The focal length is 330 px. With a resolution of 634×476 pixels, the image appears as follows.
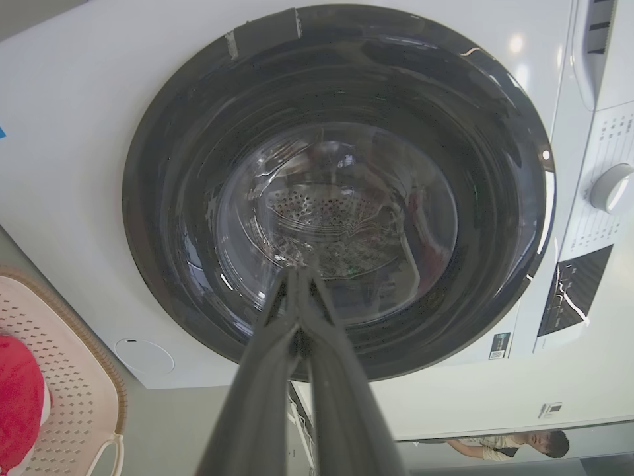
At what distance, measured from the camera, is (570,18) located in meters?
0.269

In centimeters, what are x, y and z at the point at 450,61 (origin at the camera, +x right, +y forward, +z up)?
(11.3, 26.7, 14.9)

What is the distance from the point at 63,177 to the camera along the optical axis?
1.158ft

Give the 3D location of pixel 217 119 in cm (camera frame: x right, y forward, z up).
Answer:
(-9.7, 29.8, 11.5)

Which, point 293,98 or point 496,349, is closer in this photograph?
point 293,98

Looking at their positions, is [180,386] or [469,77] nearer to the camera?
[469,77]

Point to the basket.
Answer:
[78,369]

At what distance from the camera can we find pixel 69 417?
40.5 cm

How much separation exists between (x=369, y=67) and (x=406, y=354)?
384mm

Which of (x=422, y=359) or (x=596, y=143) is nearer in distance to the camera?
(x=596, y=143)

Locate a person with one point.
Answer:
[515, 444]

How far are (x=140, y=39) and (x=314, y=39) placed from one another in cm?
16.3

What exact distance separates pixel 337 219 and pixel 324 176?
0.213 ft

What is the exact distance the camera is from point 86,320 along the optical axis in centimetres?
51.2

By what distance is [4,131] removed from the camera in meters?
0.319

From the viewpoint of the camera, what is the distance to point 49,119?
1.027 feet

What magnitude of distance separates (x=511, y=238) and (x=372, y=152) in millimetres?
183

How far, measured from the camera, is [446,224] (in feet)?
1.269

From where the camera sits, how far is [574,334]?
0.517 metres
